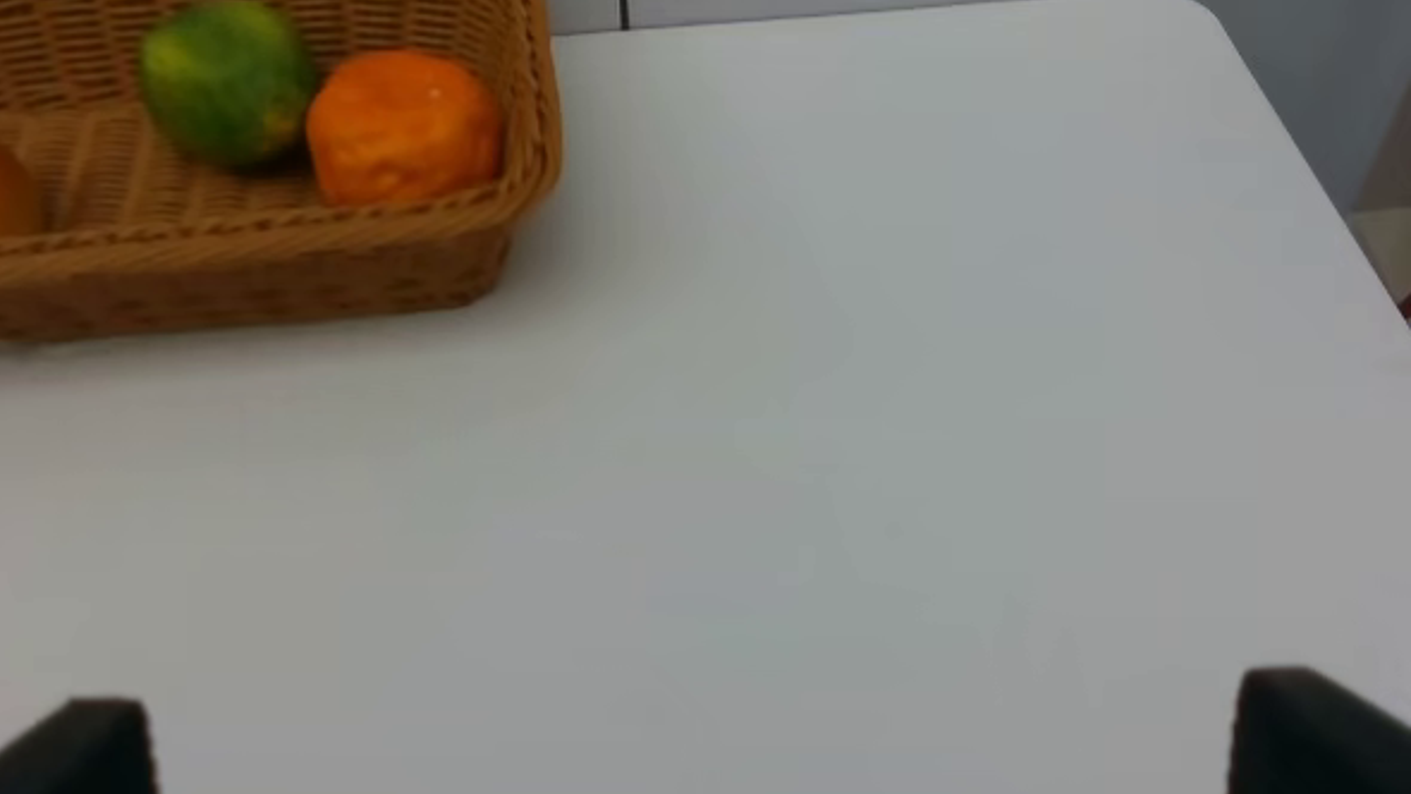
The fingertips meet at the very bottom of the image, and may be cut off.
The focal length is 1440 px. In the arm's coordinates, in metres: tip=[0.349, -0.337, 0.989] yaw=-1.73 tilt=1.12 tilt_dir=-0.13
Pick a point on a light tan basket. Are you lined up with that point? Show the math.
Light tan basket: pixel (216, 276)
Spot straight below the gripper: below the picture
Gap right in the picture ≈ -0.166 m
Gap up in the picture ≈ 0.309 m
Picture right, in the arm's axes = (cos(yaw), sin(yaw)) = (cos(-1.73), sin(-1.73)) = (-0.159, -0.987)
Picture up, in the arm's axes = (-sin(yaw), cos(yaw)) = (0.987, -0.159)
Move = gap right × picture right + gap up × picture up = -0.166 × (-0.159, -0.987) + 0.309 × (0.987, -0.159) = (0.331, 0.115) m
Goal = tip + move = (0.349, -0.337) + (0.331, 0.115) = (0.680, -0.222) m
Distance to move = √(0.331² + 0.115²) = 0.350 m
Lined up (within 0.02 m)? 0.350 ≥ 0.02, so no
